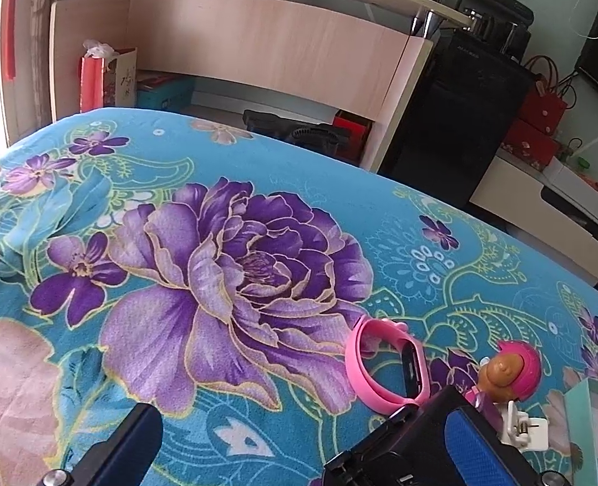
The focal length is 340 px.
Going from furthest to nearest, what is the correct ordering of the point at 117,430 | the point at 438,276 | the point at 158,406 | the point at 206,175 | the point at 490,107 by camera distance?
the point at 490,107 → the point at 206,175 → the point at 438,276 → the point at 158,406 → the point at 117,430

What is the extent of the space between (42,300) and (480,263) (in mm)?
364

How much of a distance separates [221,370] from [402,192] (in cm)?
27.8

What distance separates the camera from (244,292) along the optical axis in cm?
21.1

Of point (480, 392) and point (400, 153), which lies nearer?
point (480, 392)

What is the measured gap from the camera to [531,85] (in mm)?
875

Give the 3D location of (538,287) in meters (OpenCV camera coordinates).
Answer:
(0.268, 0.037, 0.310)

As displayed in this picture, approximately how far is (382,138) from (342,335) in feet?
2.710

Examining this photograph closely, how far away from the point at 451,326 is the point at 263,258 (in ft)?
0.493

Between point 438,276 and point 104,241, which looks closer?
point 104,241

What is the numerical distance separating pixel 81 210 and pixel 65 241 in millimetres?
40

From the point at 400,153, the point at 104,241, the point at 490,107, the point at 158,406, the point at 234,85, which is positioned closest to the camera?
the point at 158,406

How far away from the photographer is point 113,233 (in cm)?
21.7

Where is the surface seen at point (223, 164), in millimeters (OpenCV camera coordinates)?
(-73, -79, 323)

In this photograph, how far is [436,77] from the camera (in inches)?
38.86

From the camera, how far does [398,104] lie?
33.07 inches

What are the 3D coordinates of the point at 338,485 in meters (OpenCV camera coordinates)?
(0.017, 0.101, 0.116)

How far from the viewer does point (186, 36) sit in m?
1.211

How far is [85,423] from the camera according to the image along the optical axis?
4.79 inches

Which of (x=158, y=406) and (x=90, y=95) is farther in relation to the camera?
(x=90, y=95)

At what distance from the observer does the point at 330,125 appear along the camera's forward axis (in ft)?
4.400

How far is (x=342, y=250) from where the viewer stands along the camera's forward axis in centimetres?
26.6

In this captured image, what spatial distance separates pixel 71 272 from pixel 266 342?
13.4 cm
